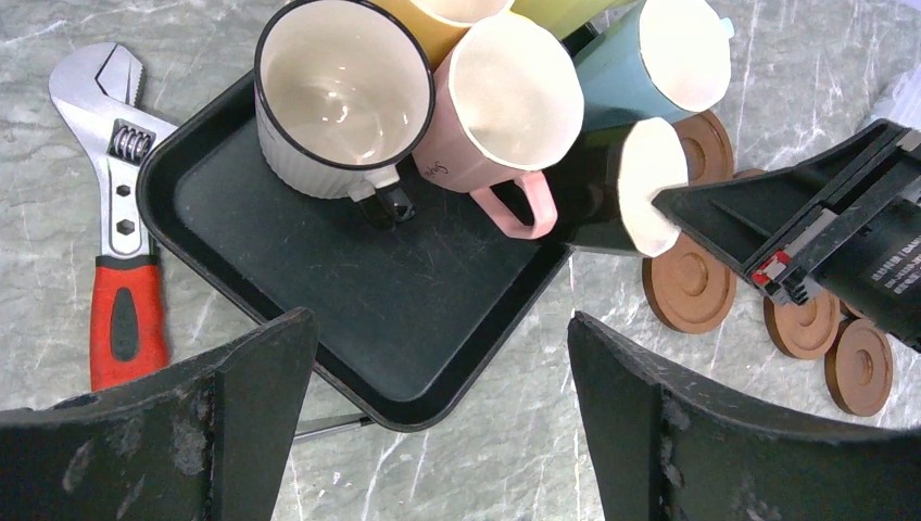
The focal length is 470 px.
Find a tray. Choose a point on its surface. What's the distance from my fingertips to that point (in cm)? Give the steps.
Where the fingertips would meet: at (440, 318), depth ≈ 14.9 cm
Tray: at (420, 292), depth ≈ 33.9 cm
Ahead = object depth − fingertip depth = 33.9 − 14.9 = 19.0 cm
Right of the fingertips ≈ -2.2 cm
Down from the fingertips ≈ 0.4 cm
Distance = √(ahead² + right² + down²) = √(19.0² + (-2.2)² + 0.4²) = 19.1 cm
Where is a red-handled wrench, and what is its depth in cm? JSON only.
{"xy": [93, 86], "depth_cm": 25.9}
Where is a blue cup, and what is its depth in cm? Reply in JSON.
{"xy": [654, 67], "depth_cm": 28.8}
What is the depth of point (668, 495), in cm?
7.9
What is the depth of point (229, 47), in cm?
30.0
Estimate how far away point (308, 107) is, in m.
0.285
